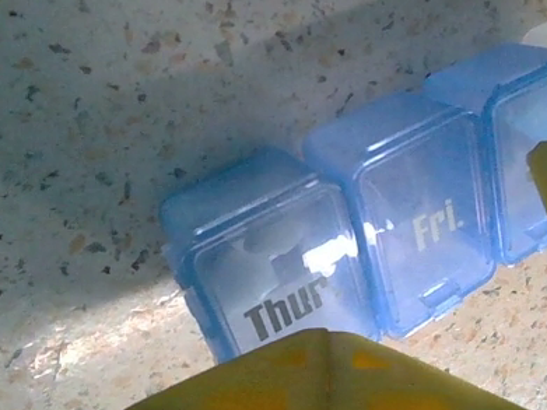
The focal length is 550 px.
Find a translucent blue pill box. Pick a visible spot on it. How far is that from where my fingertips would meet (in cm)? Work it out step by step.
Where the fingertips would meet: at (326, 361), depth ≈ 9.3 cm
Translucent blue pill box: at (405, 156), depth ≈ 9.1 cm
Forward = object depth - fingertip depth = 9.1 - 9.3 = -0.2 cm
Right of the fingertips ≈ 1.3 cm
Down from the fingertips ≈ -3.5 cm
Total distance = √(forward² + right² + down²) = √((-0.2)² + 1.3² + (-3.5)²) = 3.7 cm
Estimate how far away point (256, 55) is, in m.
0.096
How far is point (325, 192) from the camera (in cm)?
8.9
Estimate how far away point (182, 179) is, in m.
0.097
